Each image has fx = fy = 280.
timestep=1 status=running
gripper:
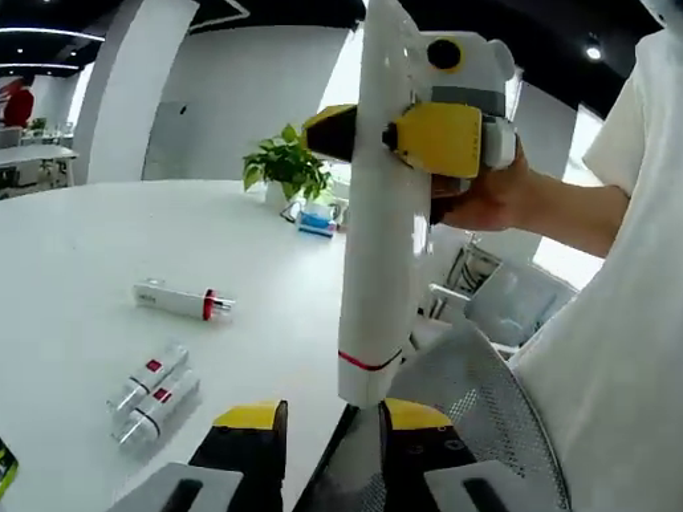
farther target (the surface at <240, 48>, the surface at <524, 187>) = surface at <240, 48>
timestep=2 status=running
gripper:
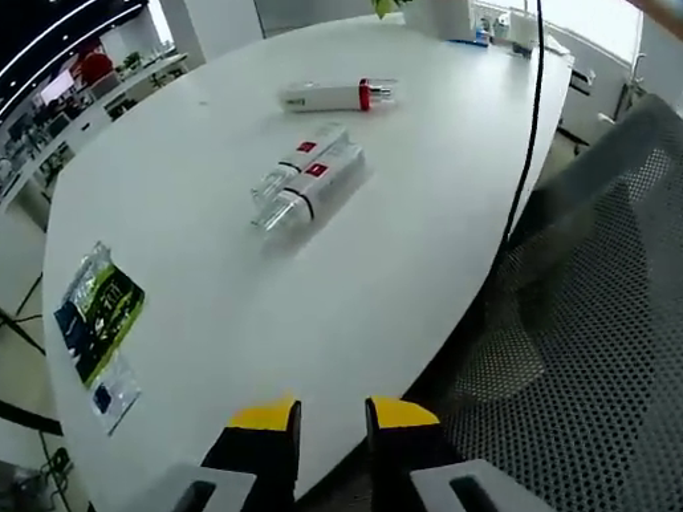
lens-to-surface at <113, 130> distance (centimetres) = 58.8
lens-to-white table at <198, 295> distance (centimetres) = 20.2
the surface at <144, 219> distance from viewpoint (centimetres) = 27.2
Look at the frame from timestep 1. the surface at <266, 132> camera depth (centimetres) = 256.9
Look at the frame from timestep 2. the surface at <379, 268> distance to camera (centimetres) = 19.7
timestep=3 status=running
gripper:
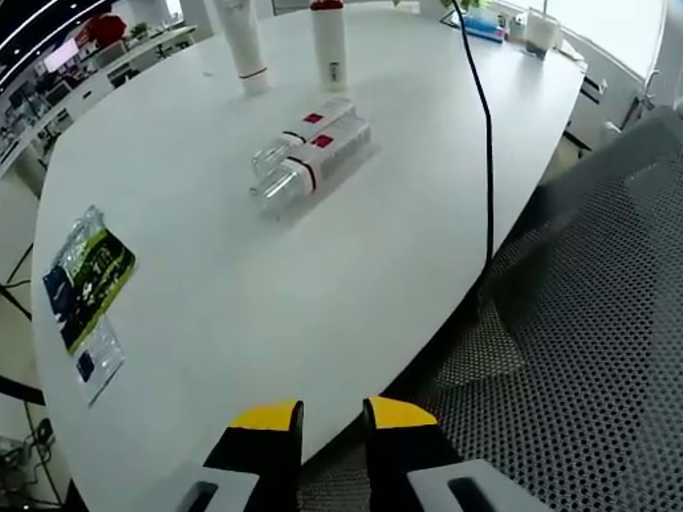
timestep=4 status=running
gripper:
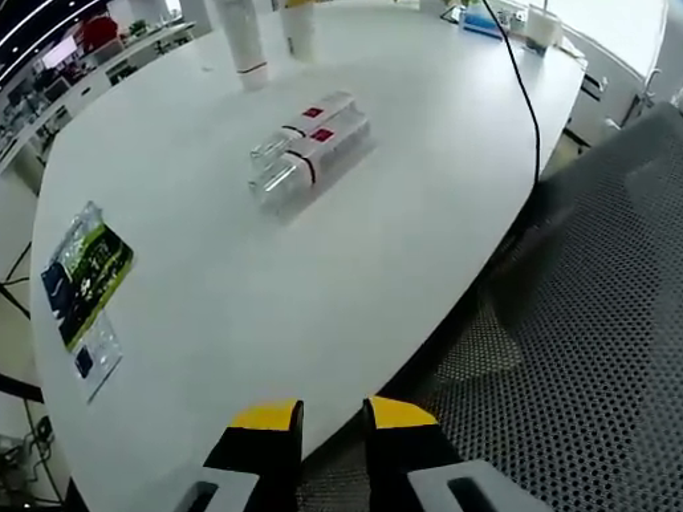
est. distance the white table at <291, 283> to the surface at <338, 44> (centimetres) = 50.4
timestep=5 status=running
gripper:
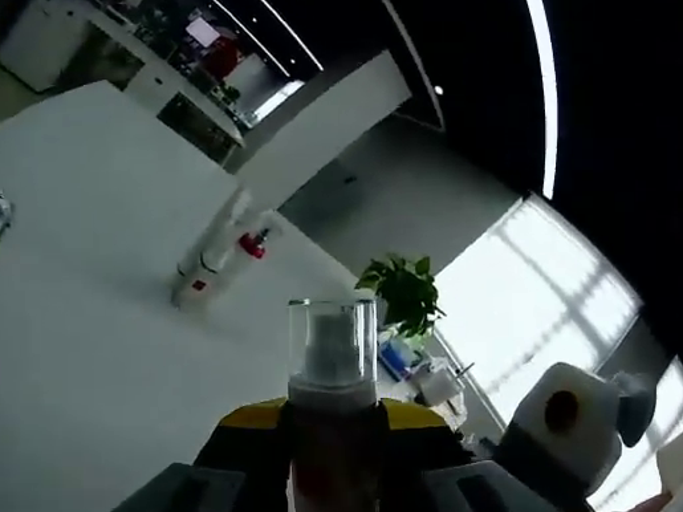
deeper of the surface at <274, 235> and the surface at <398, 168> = surface at <398, 168>
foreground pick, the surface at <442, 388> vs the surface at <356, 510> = surface at <356, 510>
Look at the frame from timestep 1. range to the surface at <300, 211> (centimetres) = 102.0
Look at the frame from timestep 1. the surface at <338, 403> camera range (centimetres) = 30.5
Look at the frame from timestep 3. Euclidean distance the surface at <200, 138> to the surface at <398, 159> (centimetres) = 23.3
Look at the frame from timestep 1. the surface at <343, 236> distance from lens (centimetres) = 110.1
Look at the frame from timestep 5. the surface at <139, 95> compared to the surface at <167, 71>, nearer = surface at <139, 95>
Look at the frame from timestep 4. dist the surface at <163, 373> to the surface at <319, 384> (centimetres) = 10.5
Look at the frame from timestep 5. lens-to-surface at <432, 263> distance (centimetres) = 270.2
